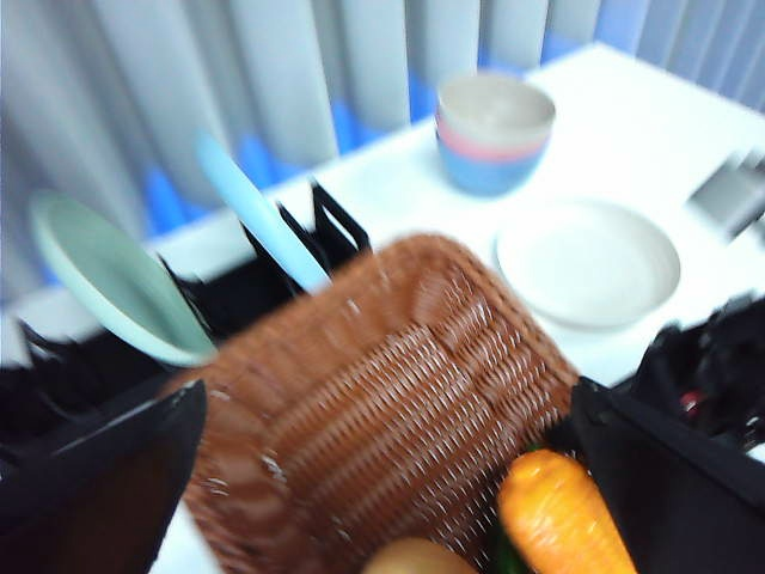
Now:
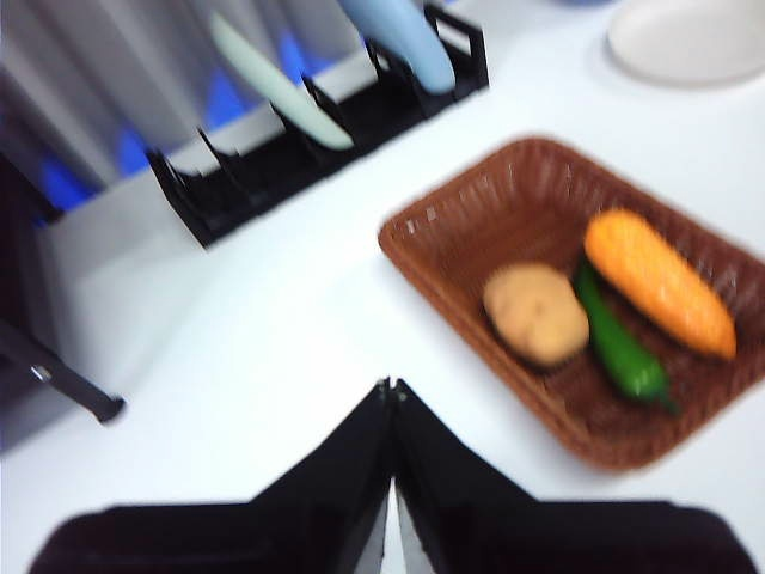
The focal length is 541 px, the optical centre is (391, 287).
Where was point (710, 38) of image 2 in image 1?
[590, 266]
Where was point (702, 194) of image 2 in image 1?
hidden
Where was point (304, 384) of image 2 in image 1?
out of view
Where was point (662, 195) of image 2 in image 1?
hidden
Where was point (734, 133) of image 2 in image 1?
hidden
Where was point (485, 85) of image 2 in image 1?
hidden
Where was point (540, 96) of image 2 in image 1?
hidden
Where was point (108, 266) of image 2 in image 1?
out of view
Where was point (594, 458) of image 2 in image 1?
out of view
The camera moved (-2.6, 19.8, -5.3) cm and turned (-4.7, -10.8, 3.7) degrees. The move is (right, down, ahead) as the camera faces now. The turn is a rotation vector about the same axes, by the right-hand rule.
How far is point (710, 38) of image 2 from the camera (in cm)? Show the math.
Same point in image 1: (590, 266)
Lens distortion: small
Without the rotation = (590, 266) rotated by (4.7, 10.8, -3.7) degrees = (715, 199)
Shift in y = 199 - 38 = 161 px
Pixels from centre = 199 - 287 = -88 px
Depth = (focal length * move down - pixels from centre * move ahead) / shift = (541 * 19.8 - (-88) * (-5.3)) / 161 = (10711.8 - 466.4) / 161 = 10245.4 / 161 = 63.6 cm
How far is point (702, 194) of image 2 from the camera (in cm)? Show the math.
Same point in image 1: hidden, so can't triangulate
Depth by eye: about 50.7 cm
